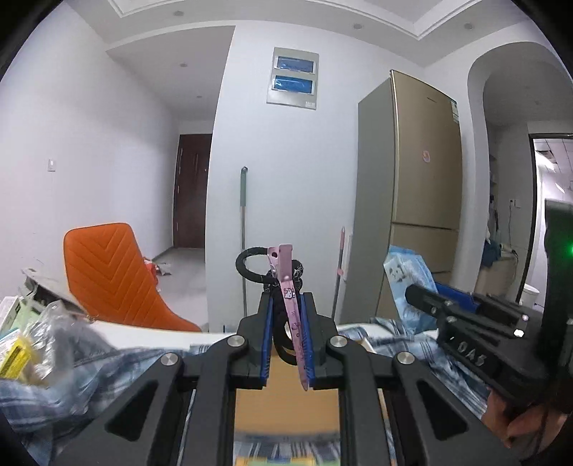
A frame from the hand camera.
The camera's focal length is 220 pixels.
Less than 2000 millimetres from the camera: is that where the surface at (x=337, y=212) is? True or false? true
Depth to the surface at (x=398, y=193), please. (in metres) approx. 0.908 metres
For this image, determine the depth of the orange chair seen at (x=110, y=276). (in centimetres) approx. 62.2 centimetres
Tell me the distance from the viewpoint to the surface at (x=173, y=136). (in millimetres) approx. 3212 millimetres
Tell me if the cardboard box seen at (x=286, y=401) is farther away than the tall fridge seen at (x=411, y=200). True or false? false
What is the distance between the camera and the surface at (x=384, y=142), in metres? approx. 0.987 metres
